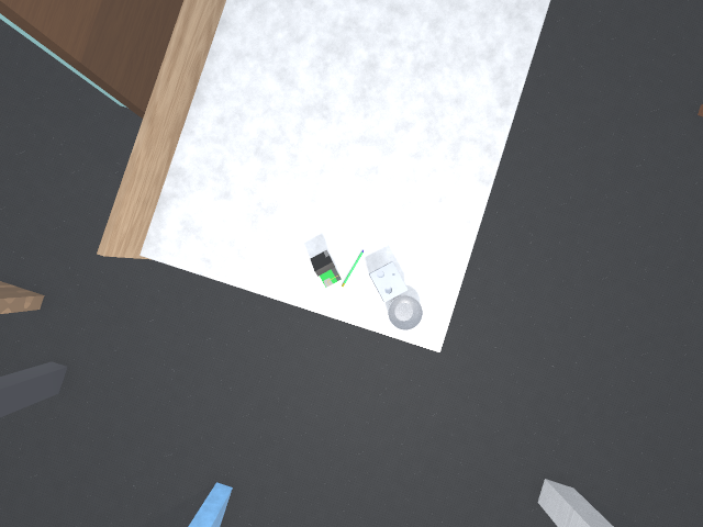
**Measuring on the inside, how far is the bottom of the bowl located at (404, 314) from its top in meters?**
0.03

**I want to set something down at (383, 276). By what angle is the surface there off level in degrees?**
5

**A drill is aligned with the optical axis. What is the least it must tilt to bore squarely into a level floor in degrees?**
2

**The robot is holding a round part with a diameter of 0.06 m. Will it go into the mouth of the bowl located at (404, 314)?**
Yes.

